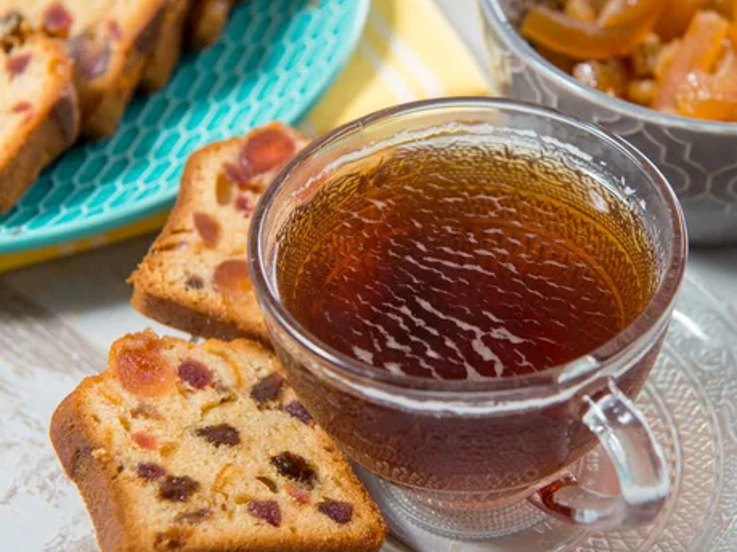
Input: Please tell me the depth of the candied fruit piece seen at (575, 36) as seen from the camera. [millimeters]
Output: 451 millimeters
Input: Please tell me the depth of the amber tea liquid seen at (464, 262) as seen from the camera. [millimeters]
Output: 362 millimeters
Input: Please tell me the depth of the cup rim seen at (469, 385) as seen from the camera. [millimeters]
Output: 312 millimeters
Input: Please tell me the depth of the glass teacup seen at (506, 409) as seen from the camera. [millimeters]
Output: 314 millimeters
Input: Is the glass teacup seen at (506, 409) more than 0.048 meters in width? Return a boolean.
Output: True
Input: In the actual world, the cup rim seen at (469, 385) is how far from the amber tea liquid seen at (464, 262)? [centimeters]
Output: 5.6 centimeters
